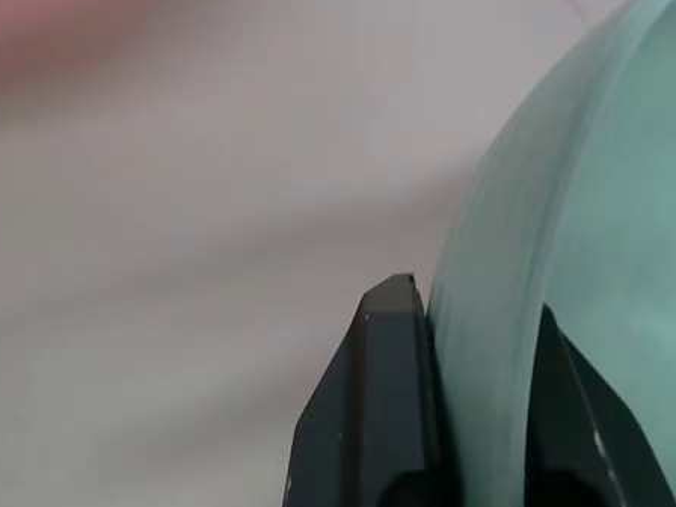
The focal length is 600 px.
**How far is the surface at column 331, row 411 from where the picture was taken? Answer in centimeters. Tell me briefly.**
Close to 6.6 cm.

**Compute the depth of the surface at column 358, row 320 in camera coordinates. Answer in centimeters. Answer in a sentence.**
It's roughly 7.4 cm from the lens.

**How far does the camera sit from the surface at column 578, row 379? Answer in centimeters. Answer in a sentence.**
It's 6.4 cm away.

